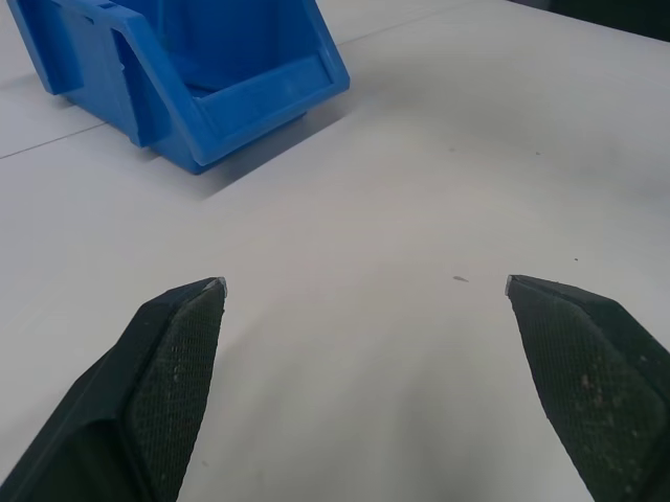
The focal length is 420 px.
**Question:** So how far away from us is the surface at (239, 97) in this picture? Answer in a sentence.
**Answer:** From where the picture was taken, the surface at (239, 97) is about 20.5 centimeters away.

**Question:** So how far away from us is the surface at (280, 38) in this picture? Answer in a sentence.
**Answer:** From where the picture was taken, the surface at (280, 38) is about 25.5 centimeters away.

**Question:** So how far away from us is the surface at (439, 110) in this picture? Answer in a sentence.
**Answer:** From where the picture was taken, the surface at (439, 110) is about 30.6 centimeters away.

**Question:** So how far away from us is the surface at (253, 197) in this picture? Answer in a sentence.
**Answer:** From where the picture was taken, the surface at (253, 197) is about 21.7 centimeters away.

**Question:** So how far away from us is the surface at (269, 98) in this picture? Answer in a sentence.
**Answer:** From where the picture was taken, the surface at (269, 98) is about 21.6 centimeters away.

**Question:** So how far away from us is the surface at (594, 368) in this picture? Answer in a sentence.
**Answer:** From where the picture was taken, the surface at (594, 368) is about 7.0 centimeters away.

